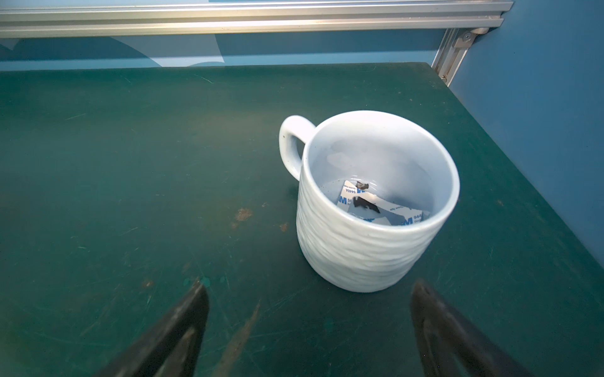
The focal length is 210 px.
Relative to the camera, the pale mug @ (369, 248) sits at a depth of 11.1 centimetres.
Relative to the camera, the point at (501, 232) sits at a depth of 18.9 centimetres.
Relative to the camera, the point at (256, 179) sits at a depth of 22.8 centimetres.
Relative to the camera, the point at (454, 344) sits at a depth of 7.2 centimetres.
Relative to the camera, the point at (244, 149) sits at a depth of 25.6 centimetres.
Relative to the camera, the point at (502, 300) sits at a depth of 15.6 centimetres.
